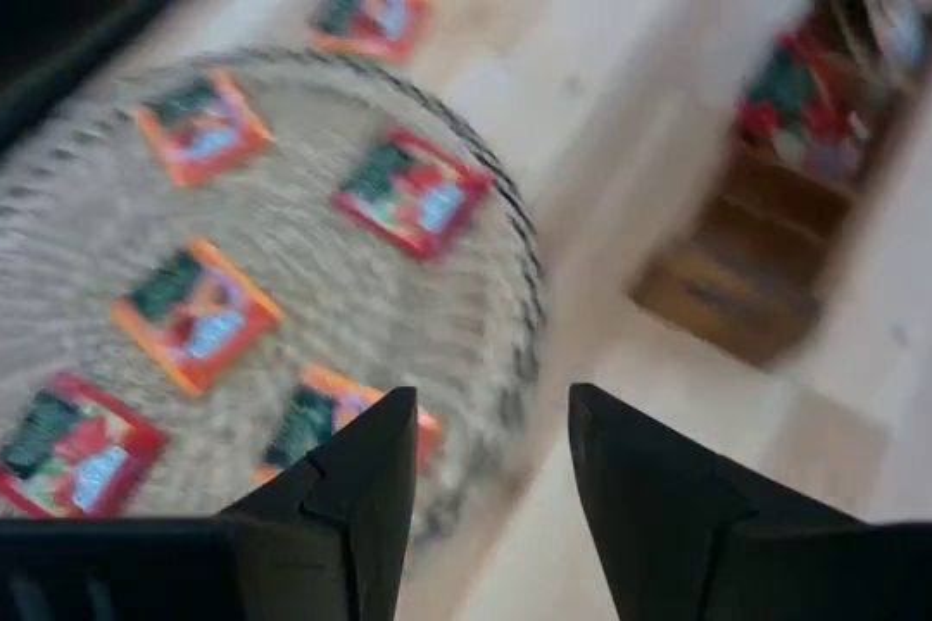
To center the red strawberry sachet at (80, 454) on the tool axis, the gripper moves 19.3 cm to the left and 10.4 cm down.
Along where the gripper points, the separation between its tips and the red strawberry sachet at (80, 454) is 14.0 cm.
